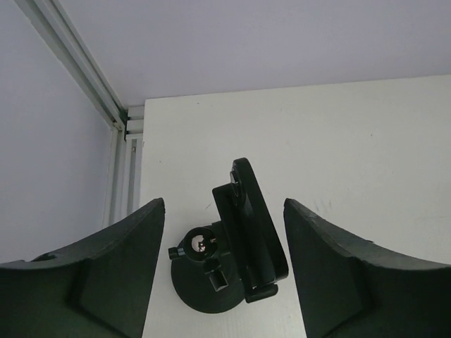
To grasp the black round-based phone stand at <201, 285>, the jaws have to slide left.
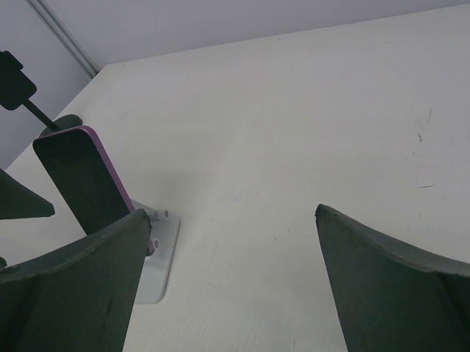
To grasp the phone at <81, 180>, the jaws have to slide left.
